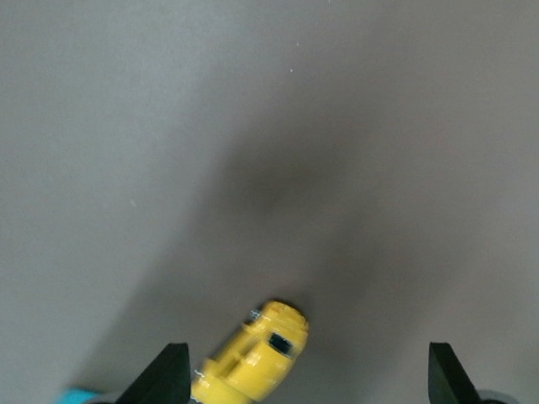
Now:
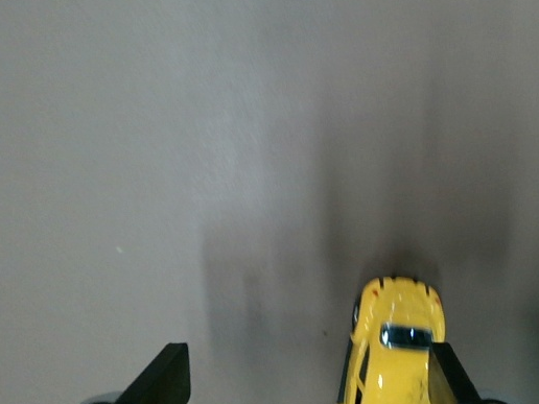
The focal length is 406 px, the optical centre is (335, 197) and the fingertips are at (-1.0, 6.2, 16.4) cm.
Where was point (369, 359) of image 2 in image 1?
[254, 348]
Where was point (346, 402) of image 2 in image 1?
[218, 361]
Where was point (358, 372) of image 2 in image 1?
[239, 349]
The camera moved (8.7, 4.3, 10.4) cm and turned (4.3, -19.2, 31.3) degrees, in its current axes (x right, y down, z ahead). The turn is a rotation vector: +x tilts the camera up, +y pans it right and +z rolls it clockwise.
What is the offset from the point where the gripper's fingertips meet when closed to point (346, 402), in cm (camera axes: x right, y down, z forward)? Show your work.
Same point in image 1: (218, 361)
Lens distortion: small
Corrected for the turn = (218, 361) rotated by (-4.3, 19.2, -31.3) degrees = (462, 398)
Shift in x = 462 - 346 = 116 px
Pixels from centre = 462 - 335 = 127 px
Depth = (focal length × move right - pixels from centre × move ahead) / shift = (406 × 8.7 - 127 × 10.4) / 116 = (3532.2 - 1320.8) / 116 = 2211.4 / 116 = 19.1 cm
Right of the camera = (x - centre x) × depth / focal length = (346 - 335) × 19.1 / 406 = 0.5 cm
Down from the camera = (y - centre y) × depth / focal length = (402 - 197) × 19.1 / 406 = 9.6 cm
From the fingertips = (right, down, depth) - fingertips = (0.5, 9.6, 19.1) - (-1.0, 6.2, 16.4) = (1.5, 3.4, 2.7) cm
Is that point where the fingertips would close? no
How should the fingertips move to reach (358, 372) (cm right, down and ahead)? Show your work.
Same point in image 1: (239, 349)
Lens distortion: small
Corrected for the turn = (239, 349) rotated by (-4.3, 19.2, -31.3) degrees = (475, 378)
Shift in x = 475 - 358 = 117 px
Pixels from centre = 475 - 335 = 140 px
Depth = (focal length × move right - pixels from centre × move ahead) / shift = (406 × 8.7 - 140 × 10.4) / 117 = (3532.2 - 1456) / 117 = 2076.2 / 117 = 17.7 cm
Right of the camera = (x - centre x) × depth / focal length = (358 - 335) × 17.7 / 406 = 1.0 cm
Down from the camera = (y - centre y) × depth / focal length = (372 - 197) × 17.7 / 406 = 7.6 cm
From the fingertips = (right, down, depth) - fingertips = (1.0, 7.6, 17.7) - (-1.0, 6.2, 16.4) = (2.0, 1.4, 1.3) cm
Is that point where the fingertips would close? maybe
